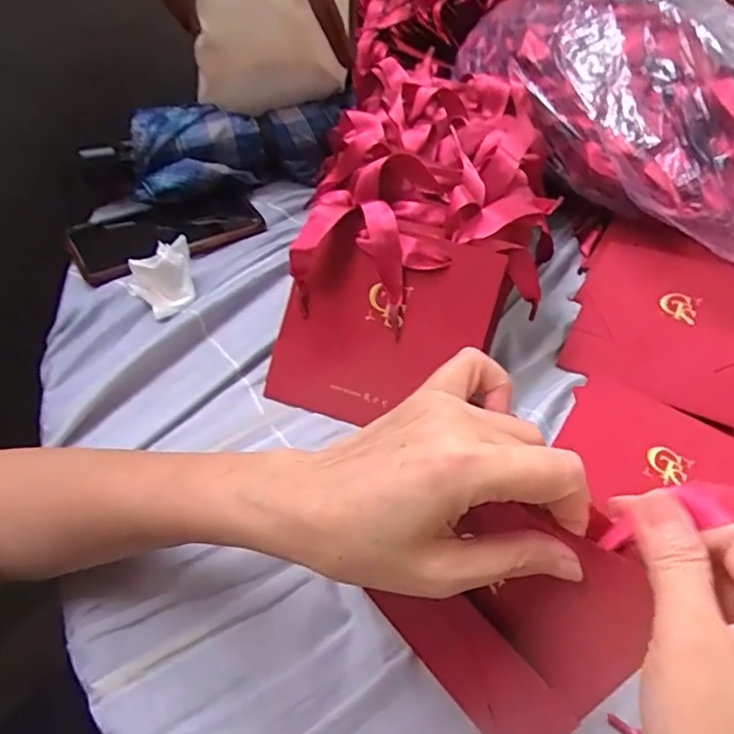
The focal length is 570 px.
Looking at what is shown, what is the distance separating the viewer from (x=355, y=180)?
426 mm

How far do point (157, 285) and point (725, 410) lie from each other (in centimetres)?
43.7

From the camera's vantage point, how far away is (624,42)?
0.474 m

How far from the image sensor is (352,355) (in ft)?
1.333

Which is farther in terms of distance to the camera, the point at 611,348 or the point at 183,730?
the point at 611,348

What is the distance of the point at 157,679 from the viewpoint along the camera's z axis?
29.4cm

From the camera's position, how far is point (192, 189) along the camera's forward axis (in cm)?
53.4

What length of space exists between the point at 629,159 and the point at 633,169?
12 mm

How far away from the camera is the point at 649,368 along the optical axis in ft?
1.446

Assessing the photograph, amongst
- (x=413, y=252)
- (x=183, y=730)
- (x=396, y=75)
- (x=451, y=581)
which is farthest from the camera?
(x=396, y=75)

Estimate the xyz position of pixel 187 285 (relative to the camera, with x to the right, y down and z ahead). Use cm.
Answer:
(-14.4, -6.6, 46.0)

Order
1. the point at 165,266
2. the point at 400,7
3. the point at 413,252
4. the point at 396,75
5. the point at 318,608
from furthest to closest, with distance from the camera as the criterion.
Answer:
the point at 400,7, the point at 396,75, the point at 165,266, the point at 413,252, the point at 318,608

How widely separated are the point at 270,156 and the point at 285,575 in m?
0.407

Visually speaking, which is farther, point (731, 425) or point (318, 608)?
point (731, 425)

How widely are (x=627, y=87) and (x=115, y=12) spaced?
574mm

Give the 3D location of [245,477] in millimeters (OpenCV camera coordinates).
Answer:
(-51, 46, 240)

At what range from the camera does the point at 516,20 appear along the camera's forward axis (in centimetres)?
56.0

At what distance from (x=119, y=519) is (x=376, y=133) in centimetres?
33.1

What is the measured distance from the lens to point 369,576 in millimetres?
211

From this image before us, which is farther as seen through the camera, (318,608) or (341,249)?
(341,249)

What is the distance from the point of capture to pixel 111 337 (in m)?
0.441

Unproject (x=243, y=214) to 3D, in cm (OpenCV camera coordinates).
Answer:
(-12.1, -14.9, 56.0)

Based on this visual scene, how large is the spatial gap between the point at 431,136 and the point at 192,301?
231mm
